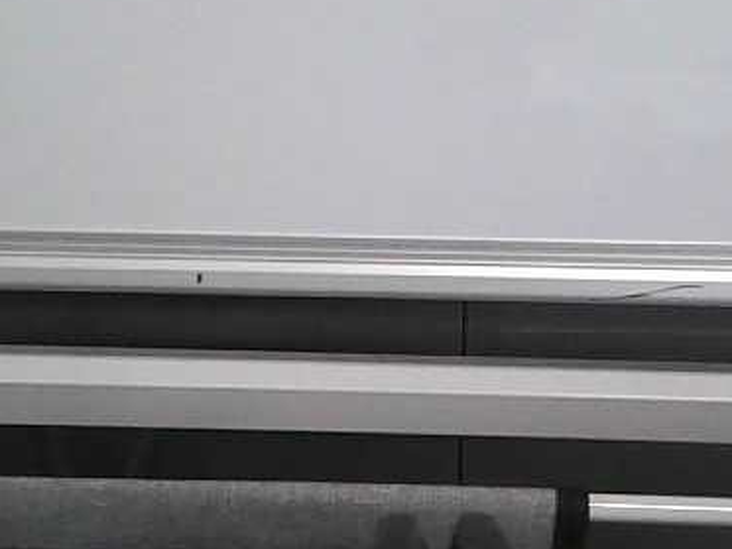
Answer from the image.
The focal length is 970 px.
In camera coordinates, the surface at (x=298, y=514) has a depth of 35.1 cm.
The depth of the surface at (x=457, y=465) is 34.0 cm.
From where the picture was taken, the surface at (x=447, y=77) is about 26.0 cm away.
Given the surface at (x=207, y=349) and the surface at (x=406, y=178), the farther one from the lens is the surface at (x=207, y=349).
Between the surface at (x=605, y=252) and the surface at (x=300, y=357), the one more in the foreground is the surface at (x=605, y=252).
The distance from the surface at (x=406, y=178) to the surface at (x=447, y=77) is 3.2 cm.
